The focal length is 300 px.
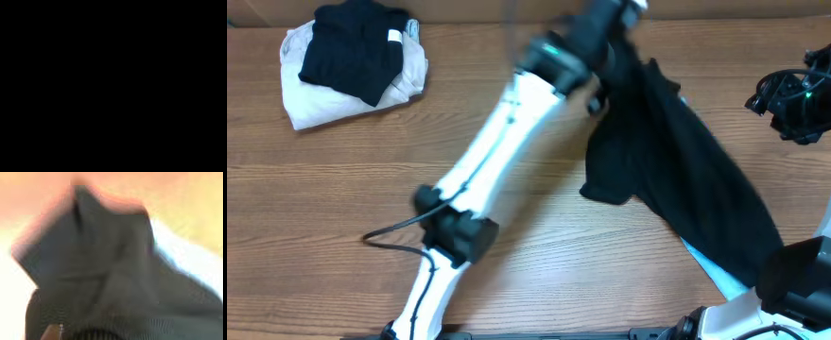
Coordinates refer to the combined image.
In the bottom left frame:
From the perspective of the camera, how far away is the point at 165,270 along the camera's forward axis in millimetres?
405

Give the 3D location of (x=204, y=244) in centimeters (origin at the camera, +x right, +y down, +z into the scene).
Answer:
(12.6, -1.6, 43.3)

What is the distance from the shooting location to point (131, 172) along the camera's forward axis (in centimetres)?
44.1

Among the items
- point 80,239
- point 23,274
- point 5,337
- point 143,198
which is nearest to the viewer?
point 5,337

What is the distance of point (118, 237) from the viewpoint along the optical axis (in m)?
0.401

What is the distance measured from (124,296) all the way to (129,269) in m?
0.034

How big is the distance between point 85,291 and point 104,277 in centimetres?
3.0

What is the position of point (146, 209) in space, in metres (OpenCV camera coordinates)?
(0.048, -0.065, 0.427)

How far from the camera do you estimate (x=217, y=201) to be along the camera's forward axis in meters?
0.461

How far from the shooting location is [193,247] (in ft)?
1.399

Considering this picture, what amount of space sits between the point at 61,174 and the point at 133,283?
179 mm

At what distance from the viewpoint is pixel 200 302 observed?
40.4 cm

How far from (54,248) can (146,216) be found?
135 millimetres

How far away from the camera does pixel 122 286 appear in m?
0.379

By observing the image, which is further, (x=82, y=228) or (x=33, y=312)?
(x=82, y=228)

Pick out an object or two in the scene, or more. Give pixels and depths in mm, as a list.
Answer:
- dark cloth (117, 270): 383 mm

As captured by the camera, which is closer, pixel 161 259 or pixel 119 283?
pixel 119 283

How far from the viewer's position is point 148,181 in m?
0.443
